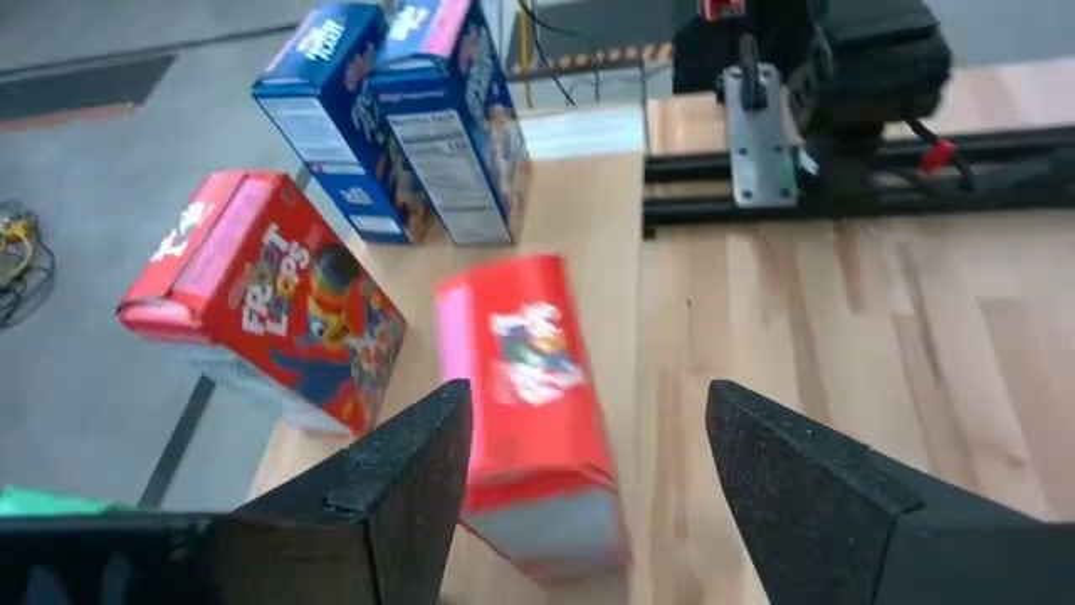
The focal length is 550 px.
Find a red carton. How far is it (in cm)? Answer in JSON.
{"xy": [256, 293], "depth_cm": 20.9}
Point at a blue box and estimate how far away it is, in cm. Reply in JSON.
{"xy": [439, 84], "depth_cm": 24.1}
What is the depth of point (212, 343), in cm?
19.4
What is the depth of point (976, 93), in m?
0.497
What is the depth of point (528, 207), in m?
0.347
